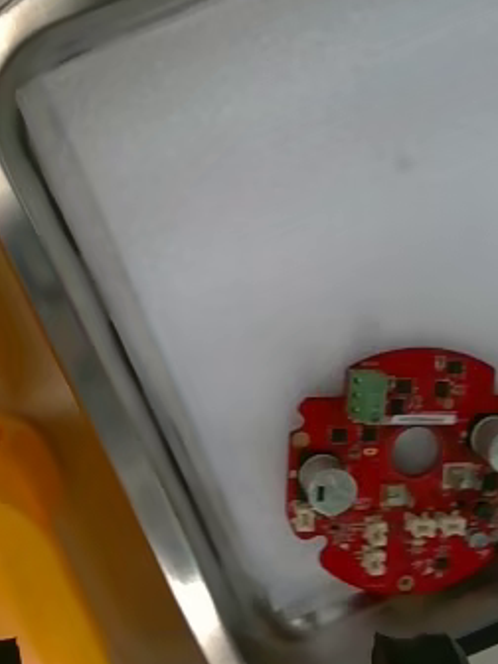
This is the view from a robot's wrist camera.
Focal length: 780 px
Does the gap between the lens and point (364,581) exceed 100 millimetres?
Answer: Yep.
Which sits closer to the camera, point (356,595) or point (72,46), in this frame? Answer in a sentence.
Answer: Of point (72,46) and point (356,595), the one nearer the lens is point (72,46).
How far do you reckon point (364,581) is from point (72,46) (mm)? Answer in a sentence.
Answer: The segment joining point (364,581) and point (72,46) has a length of 206 millimetres.
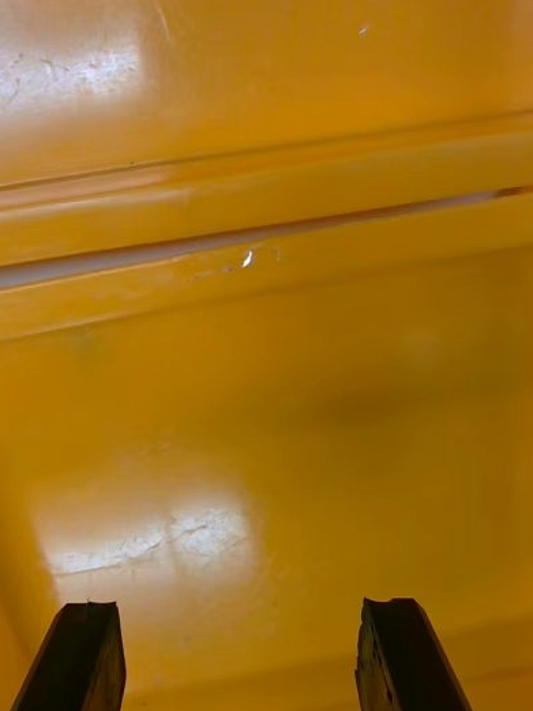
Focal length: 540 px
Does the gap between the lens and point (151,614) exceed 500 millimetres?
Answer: Nope.
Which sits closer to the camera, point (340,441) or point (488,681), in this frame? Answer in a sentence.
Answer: Of point (488,681) and point (340,441), the one nearer the lens is point (340,441).
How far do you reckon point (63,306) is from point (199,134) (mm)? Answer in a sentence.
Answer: The segment joining point (63,306) and point (199,134) has a length of 88 millimetres.
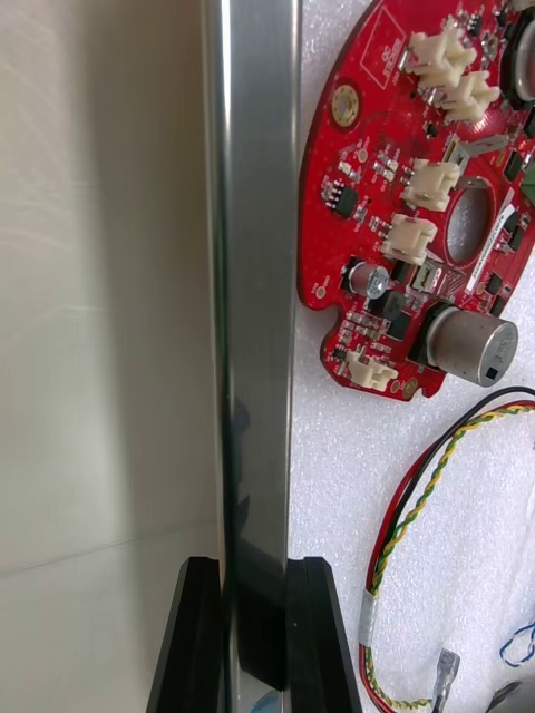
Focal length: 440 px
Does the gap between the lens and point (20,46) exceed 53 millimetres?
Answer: Yep.
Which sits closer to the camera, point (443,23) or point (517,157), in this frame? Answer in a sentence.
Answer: Of point (517,157) and point (443,23), the one nearer the lens is point (443,23).
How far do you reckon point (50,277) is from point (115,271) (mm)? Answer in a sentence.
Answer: The segment joining point (50,277) and point (115,271) has a length of 15 millimetres.
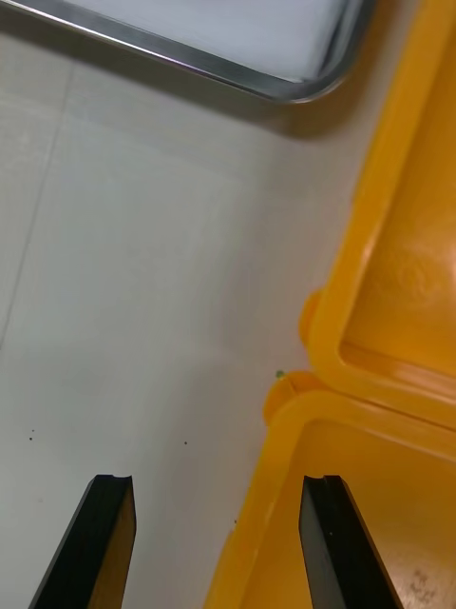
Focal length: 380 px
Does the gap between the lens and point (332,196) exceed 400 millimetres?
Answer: Nope.
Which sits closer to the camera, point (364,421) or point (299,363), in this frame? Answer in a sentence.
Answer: Of point (299,363) and point (364,421), the one nearer the lens is point (364,421).
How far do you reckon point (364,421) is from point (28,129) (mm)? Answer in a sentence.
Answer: The segment joining point (364,421) and point (28,129) has a length of 268 millimetres.
